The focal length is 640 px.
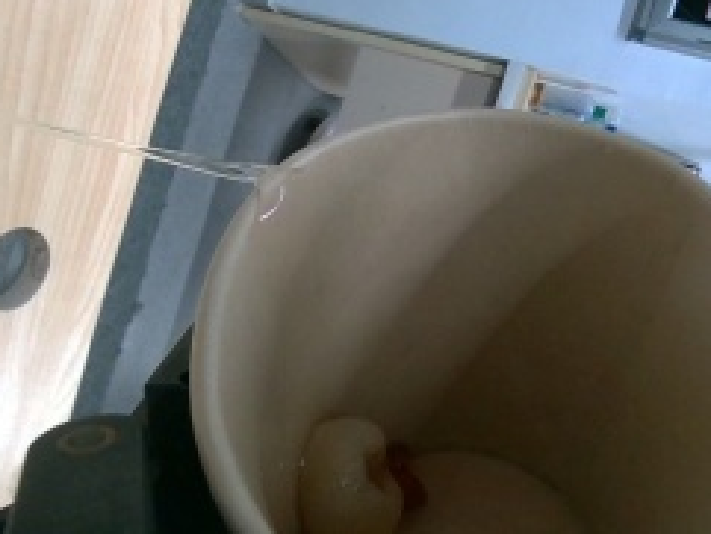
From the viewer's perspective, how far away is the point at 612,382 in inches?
4.49

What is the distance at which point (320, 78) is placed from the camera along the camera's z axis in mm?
1956

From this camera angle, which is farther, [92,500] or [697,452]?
[697,452]

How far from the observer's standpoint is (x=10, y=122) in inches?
13.82

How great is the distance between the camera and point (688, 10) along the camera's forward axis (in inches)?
51.68

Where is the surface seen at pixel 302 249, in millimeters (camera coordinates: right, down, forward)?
(-7, -3, 93)

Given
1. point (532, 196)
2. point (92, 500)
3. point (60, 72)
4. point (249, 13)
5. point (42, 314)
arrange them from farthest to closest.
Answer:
point (249, 13), point (42, 314), point (60, 72), point (532, 196), point (92, 500)

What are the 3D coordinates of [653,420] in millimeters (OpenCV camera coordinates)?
(49, 25, 100)

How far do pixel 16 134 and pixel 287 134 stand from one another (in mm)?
1706

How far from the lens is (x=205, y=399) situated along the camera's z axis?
6.9 cm

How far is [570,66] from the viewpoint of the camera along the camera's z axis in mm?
1380

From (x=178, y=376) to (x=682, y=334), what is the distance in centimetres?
7.1

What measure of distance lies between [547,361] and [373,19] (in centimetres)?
149.2

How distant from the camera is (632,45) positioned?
1.343 metres

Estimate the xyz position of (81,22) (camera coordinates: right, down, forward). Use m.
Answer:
(-0.152, -0.137, 0.373)

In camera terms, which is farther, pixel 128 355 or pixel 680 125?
pixel 128 355

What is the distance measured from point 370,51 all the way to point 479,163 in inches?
58.74

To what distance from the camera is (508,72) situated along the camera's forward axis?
1.402 meters

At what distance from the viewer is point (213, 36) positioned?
5.018 feet

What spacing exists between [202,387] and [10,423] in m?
0.411

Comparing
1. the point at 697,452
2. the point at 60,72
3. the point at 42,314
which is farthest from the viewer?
the point at 42,314

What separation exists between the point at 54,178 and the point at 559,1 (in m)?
1.283
